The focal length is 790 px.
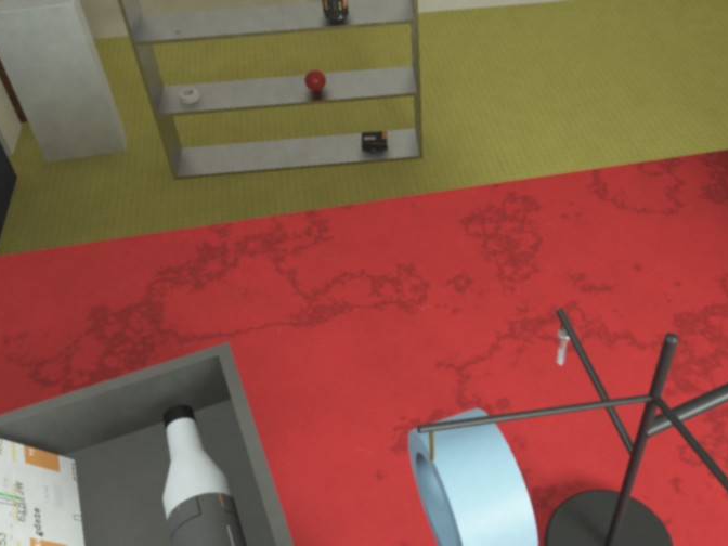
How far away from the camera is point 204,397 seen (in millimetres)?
826

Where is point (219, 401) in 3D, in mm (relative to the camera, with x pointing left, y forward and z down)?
(152, 838, 135)

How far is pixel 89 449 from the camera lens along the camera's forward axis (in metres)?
0.813

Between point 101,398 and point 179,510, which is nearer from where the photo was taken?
point 179,510

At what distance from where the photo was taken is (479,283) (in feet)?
3.078

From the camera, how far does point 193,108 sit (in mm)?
2440

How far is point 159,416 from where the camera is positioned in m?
0.821

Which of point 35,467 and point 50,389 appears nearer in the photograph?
point 35,467

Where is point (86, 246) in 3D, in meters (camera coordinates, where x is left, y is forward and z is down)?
(0.359, 1.042, -0.034)

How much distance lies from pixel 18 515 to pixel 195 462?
0.488 feet

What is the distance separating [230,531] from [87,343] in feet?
1.129

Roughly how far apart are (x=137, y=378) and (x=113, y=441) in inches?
3.36

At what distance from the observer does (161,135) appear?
8.166ft

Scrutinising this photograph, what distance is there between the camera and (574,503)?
712 mm

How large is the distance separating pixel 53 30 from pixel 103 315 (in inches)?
69.75

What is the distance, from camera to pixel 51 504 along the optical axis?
2.357 feet

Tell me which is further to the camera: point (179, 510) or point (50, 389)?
point (50, 389)
